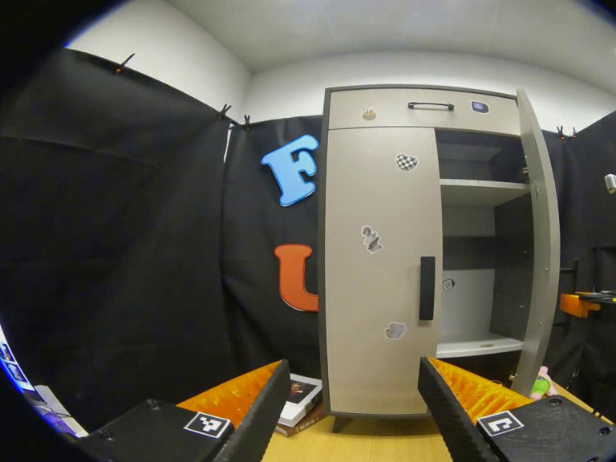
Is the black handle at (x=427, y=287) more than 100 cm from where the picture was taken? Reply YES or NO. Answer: NO.
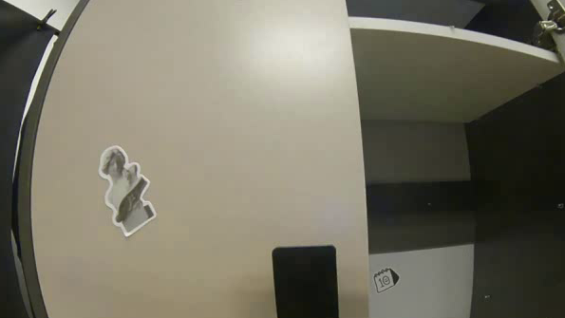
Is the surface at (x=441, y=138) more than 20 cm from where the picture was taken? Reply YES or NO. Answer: YES.
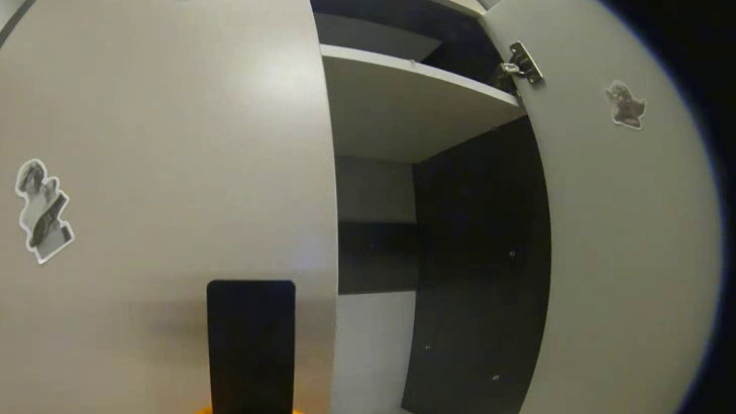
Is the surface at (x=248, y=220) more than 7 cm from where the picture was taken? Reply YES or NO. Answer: YES.
